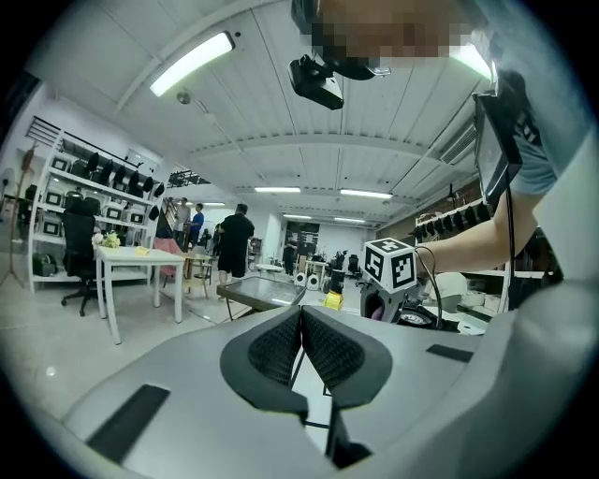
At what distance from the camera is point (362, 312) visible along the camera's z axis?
294mm

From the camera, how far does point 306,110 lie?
62.54 inches

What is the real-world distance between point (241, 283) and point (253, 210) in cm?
426.6

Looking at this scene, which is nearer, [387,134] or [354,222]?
[387,134]

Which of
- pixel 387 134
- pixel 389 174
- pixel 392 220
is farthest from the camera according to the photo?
pixel 392 220

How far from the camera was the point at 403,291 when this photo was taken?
20.2 centimetres

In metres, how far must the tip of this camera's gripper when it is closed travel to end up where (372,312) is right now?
0.254

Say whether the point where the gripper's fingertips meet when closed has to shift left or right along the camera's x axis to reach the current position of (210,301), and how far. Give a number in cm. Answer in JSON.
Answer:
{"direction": "left", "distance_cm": 143.4}

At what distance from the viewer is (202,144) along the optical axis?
235.8 cm

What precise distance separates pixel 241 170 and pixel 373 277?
13.228 feet

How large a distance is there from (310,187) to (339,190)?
0.850 metres

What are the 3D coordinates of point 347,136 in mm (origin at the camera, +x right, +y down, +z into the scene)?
(789, -1610, 1893)

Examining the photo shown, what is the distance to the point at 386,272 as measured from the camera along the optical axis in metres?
0.201

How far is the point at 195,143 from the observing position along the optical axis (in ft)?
7.548

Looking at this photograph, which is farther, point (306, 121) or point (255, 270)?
point (255, 270)

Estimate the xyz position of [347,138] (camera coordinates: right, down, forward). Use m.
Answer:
(0.780, -1.549, 1.889)

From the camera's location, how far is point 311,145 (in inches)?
80.72

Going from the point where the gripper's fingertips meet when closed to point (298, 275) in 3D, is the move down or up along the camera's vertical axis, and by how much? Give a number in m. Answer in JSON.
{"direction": "down", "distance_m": 1.001}

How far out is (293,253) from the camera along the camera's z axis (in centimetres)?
491.9

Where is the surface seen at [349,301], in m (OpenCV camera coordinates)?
(1.208, 1.505, 3.035)

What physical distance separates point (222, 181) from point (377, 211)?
5.335 metres

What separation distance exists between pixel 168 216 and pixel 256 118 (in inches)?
221.25

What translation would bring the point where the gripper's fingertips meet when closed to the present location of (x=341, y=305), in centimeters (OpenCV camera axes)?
(10.0, 11.7, 21.6)

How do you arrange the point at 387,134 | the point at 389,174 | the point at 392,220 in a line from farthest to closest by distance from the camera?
the point at 392,220 → the point at 389,174 → the point at 387,134

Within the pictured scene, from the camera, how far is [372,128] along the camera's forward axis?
1667 millimetres

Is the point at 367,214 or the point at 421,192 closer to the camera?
the point at 421,192

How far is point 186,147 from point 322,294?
188.99 inches
